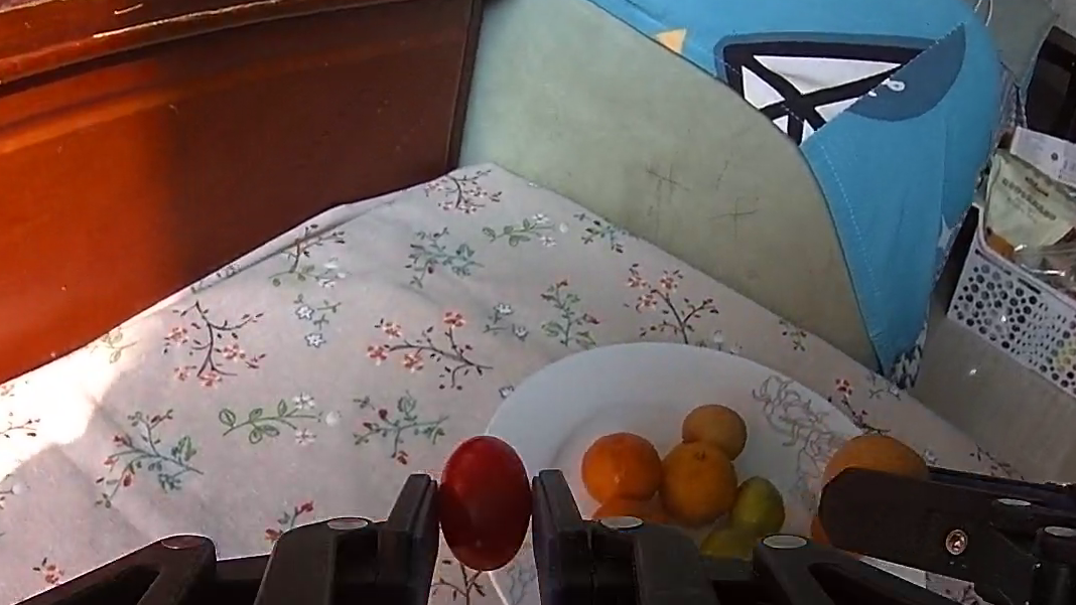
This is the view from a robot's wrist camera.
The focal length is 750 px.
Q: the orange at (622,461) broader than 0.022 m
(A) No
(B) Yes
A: (B) Yes
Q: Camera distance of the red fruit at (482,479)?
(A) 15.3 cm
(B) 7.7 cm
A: (A) 15.3 cm
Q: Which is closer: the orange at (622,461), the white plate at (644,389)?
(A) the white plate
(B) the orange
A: (B) the orange
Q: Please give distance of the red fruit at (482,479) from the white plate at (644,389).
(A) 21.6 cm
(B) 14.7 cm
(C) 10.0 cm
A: (A) 21.6 cm
